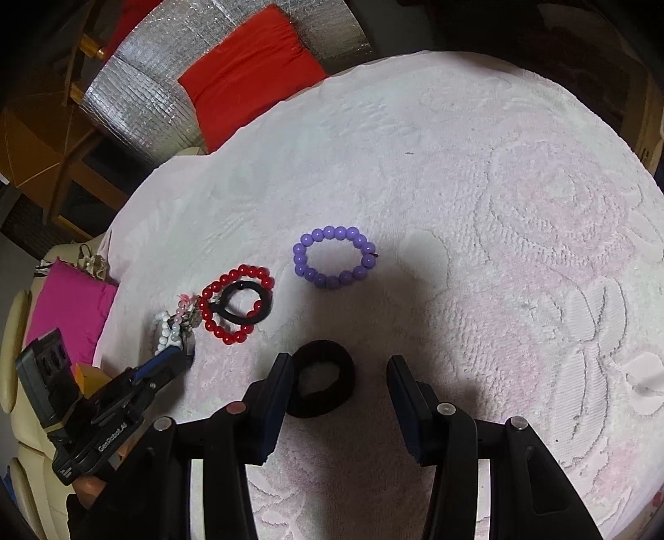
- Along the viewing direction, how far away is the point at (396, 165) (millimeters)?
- 183 mm, roughly.
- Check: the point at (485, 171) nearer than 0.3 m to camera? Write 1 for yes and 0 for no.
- 1
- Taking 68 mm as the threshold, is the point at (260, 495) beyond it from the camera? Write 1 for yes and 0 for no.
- 1
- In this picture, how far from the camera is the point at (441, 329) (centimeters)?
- Close to 12.4 cm.
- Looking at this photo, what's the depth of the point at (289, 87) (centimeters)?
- About 48.9 cm.
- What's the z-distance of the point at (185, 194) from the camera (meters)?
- About 0.425 m from the camera.
